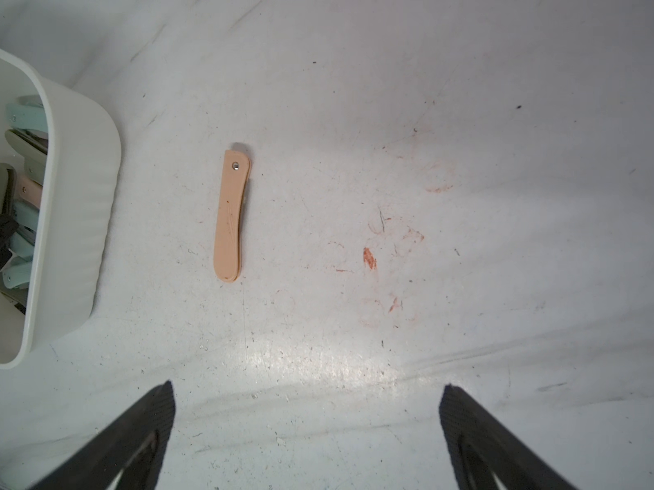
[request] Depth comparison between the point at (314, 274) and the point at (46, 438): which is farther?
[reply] point at (46, 438)
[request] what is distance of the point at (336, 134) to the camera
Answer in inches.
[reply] 7.8
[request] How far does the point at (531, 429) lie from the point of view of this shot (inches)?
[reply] 7.7
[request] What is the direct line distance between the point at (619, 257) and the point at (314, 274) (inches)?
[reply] 7.3
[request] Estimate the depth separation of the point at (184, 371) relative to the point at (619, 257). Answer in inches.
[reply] 3.3
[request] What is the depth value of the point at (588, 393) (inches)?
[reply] 7.3
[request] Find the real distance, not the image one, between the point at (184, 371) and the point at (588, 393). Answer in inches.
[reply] 12.2
